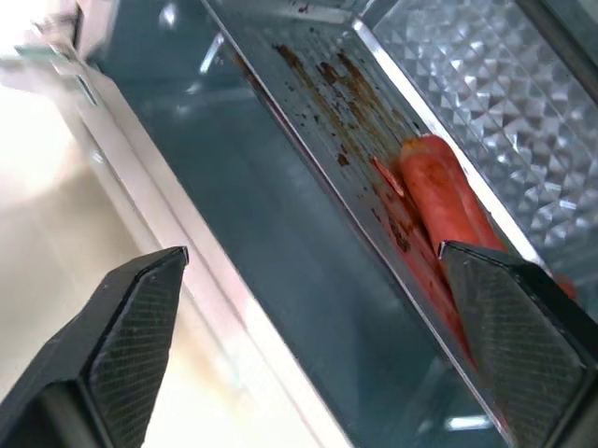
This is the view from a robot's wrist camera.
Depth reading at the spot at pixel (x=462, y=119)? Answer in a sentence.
The camera's distance to the spot at pixel (x=462, y=119) comes out to 26.9cm.
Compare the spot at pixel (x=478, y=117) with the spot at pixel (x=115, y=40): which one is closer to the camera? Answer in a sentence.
Of the spot at pixel (x=478, y=117) and the spot at pixel (x=115, y=40), the lower depth value goes to the spot at pixel (x=115, y=40).
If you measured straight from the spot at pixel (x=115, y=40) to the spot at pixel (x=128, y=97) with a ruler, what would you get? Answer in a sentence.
The distance of the spot at pixel (x=115, y=40) from the spot at pixel (x=128, y=97) is about 3.2cm.
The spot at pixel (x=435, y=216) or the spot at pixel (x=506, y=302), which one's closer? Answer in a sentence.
Of the two, the spot at pixel (x=506, y=302) and the spot at pixel (x=435, y=216), the one nearest the camera is the spot at pixel (x=506, y=302).
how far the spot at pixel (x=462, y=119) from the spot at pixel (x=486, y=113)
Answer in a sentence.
A string stretched from the spot at pixel (x=462, y=119) to the spot at pixel (x=486, y=113) would measure 1.6cm.
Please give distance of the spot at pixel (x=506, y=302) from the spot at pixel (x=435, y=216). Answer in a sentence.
A straight line from the spot at pixel (x=506, y=302) to the spot at pixel (x=435, y=216) would be 11.2cm long.
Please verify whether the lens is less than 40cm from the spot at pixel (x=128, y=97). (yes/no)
yes
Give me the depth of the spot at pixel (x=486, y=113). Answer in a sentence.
Along the camera's viewing axis, the spot at pixel (x=486, y=113) is 26.3cm out.
